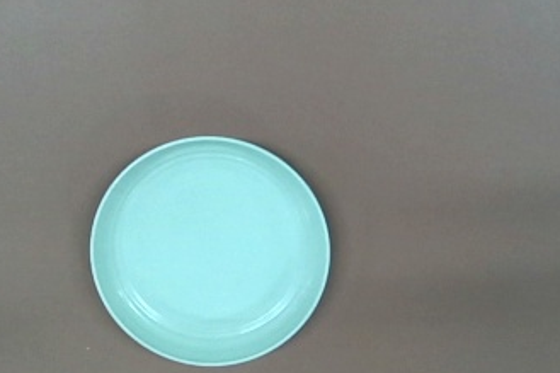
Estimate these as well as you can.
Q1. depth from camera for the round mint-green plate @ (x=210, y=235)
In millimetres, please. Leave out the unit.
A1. 564

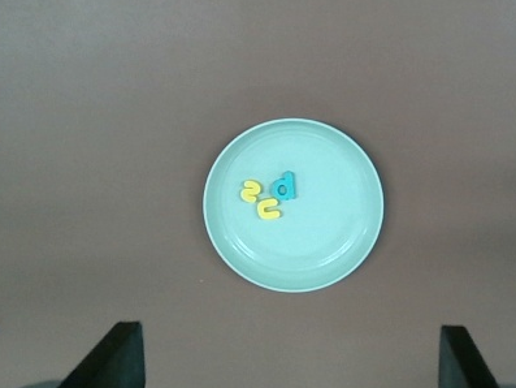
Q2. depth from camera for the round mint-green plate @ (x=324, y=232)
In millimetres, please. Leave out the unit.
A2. 582

